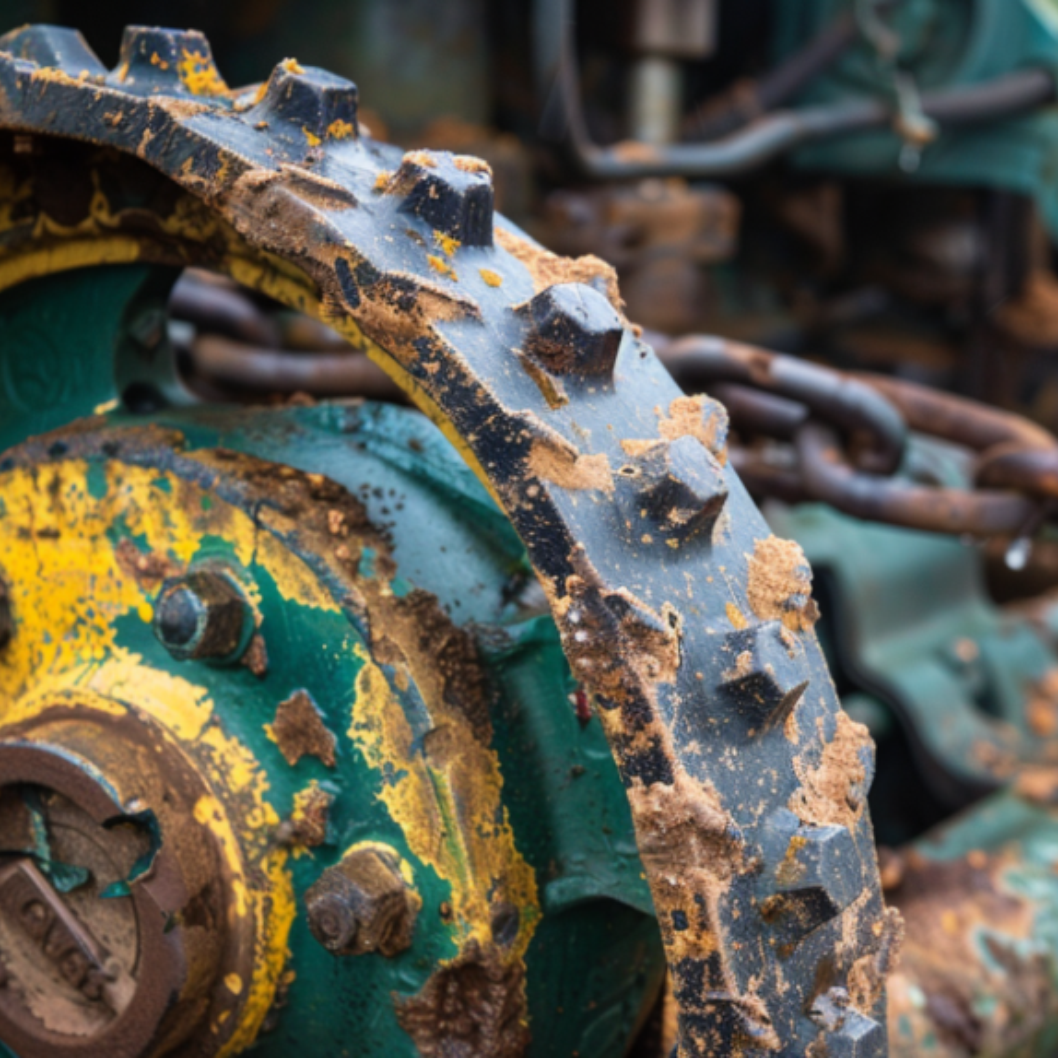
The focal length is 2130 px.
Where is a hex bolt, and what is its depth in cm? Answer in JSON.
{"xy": [362, 904], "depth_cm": 77.0}
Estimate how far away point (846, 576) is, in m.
1.437
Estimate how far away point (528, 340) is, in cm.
73.5
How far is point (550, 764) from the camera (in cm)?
80.5
